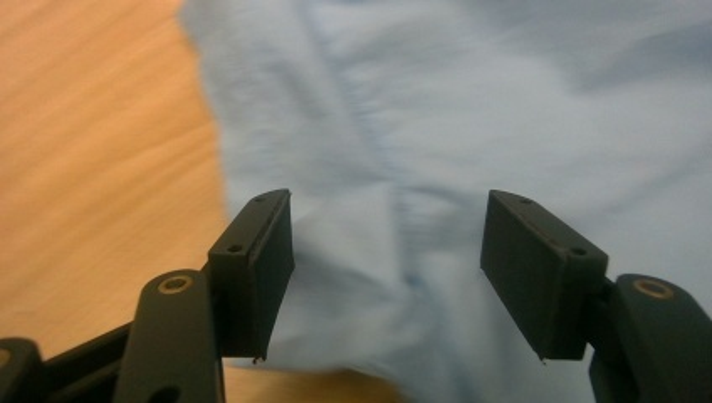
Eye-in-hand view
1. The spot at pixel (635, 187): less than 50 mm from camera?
no
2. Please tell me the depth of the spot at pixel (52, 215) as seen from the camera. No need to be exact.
14 cm
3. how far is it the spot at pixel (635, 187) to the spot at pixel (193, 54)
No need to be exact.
17 cm
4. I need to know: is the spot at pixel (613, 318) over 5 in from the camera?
no
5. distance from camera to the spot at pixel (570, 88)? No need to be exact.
13 cm
